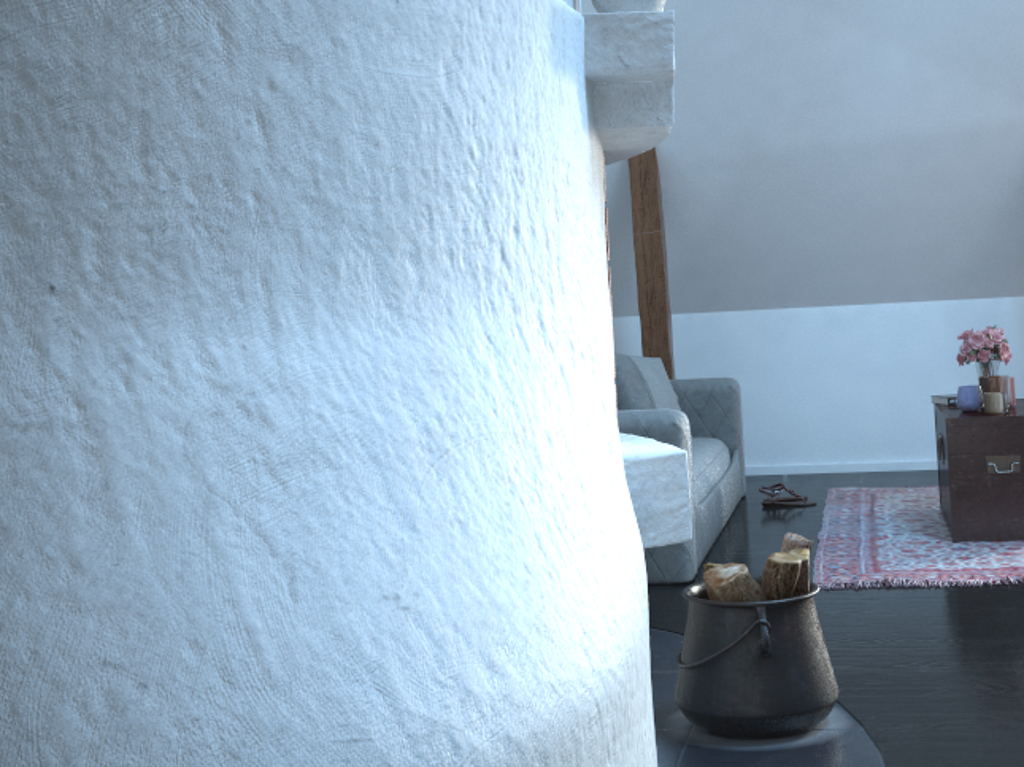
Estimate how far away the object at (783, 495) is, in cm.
682.9
